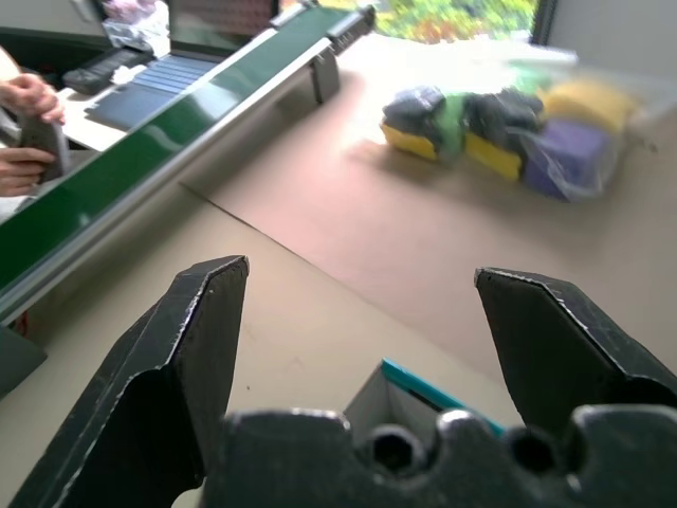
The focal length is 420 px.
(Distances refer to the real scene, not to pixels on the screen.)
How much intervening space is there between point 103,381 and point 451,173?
0.406m

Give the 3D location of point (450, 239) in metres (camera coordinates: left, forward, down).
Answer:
(-0.102, 0.368, -0.012)

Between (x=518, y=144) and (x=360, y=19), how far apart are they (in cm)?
28.7

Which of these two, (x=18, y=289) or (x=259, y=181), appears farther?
(x=259, y=181)

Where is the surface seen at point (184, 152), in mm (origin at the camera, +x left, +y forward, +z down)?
(137, 385, -93)

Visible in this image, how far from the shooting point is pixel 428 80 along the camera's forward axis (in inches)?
16.92

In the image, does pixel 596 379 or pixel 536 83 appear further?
pixel 536 83

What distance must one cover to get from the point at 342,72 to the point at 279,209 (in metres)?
0.260

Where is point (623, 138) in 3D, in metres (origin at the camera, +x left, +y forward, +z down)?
(-0.250, 0.359, -0.100)

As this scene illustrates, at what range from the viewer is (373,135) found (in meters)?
0.480

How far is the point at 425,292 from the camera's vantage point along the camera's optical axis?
33.8 cm

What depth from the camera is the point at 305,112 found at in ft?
1.728

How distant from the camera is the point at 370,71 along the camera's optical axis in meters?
0.568

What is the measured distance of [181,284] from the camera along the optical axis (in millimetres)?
74

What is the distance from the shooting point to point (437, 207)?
0.395 m

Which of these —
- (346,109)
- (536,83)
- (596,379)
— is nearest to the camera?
(596,379)

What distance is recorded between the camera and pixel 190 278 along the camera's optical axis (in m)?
0.075

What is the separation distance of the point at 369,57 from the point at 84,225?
1.446 feet

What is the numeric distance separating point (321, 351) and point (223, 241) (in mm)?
159

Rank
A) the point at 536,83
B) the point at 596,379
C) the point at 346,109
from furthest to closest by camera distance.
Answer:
1. the point at 346,109
2. the point at 536,83
3. the point at 596,379

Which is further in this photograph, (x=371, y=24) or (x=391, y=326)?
(x=371, y=24)

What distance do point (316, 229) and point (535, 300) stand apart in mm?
331

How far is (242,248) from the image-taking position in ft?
1.317
